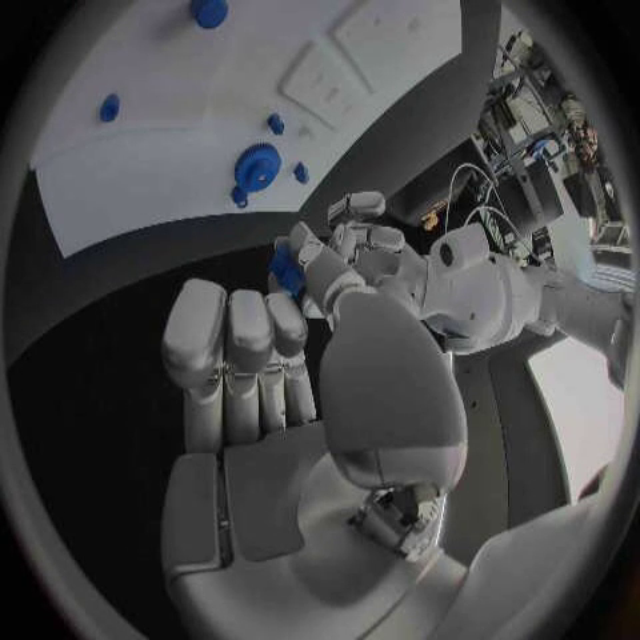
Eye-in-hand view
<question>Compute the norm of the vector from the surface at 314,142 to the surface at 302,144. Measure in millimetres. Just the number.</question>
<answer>18</answer>
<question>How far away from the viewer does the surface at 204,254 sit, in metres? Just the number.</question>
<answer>0.28</answer>
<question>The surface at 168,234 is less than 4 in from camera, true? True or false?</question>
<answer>false</answer>
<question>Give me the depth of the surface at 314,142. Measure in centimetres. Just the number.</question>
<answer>20</answer>
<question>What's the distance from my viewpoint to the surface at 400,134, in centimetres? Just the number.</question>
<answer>25</answer>
